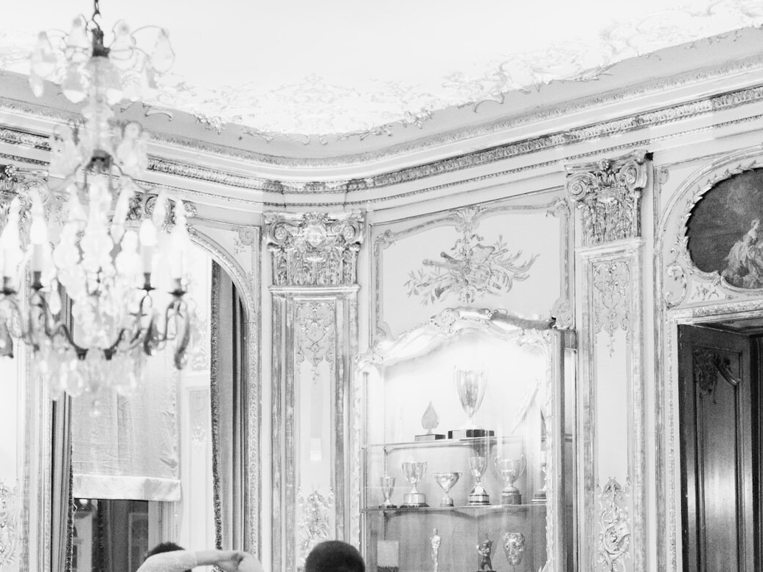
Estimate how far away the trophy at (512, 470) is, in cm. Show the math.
Opposite edges: (509, 443), (509, 505)
Actual span ~ 32.1 cm
Apparent span = 505 - 443 = 62 px
Focal length ~ 1420 px
Depth = focal length * actual span / apparent span = 1420 * 32.1 / 62 = 735.2 cm
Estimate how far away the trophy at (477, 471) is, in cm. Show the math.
Opposite edges: (479, 431), (479, 504)
Actual span ~ 38.7 cm
Apparent span = 504 - 431 = 73 px
Depth = focal length * actual span / apparent span = 1420 * 38.7 / 73 = 752.8 cm
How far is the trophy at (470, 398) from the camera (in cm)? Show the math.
Opposite edges: (470, 368), (470, 422)
Actual span ~ 28.4 cm
Apparent span = 422 - 368 = 54 px
Depth = focal length * actual span / apparent span = 1420 * 28.4 / 54 = 746.8 cm
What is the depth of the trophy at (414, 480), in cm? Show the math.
Opposite edges: (413, 461), (413, 506)
Actual span ~ 24.8 cm
Apparent span = 506 - 461 = 45 px
Depth = focal length * actual span / apparent span = 1420 * 24.8 / 45 = 782.6 cm
